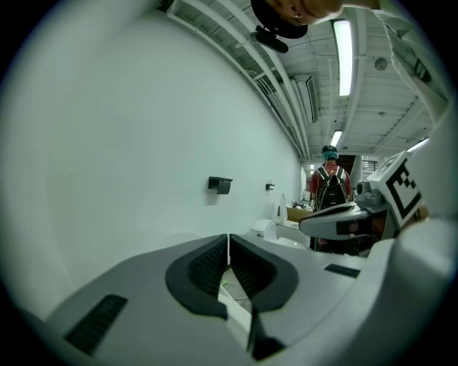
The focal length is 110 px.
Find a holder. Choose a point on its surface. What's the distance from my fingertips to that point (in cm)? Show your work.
Where the fingertips would meet: at (234, 231), depth ~ 11.0 cm
Holder: at (220, 184), depth ~ 79.7 cm
Ahead = object depth - fingertip depth = 79.7 - 11.0 = 68.7 cm
Right of the fingertips ~ -6.2 cm
Down from the fingertips ~ -3.3 cm
Total distance = sqrt(ahead**2 + right**2 + down**2) = sqrt(68.7**2 + (-6.2)**2 + (-3.3)**2) = 69.1 cm
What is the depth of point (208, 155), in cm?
81.7
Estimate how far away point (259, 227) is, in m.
1.05
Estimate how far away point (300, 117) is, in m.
1.69
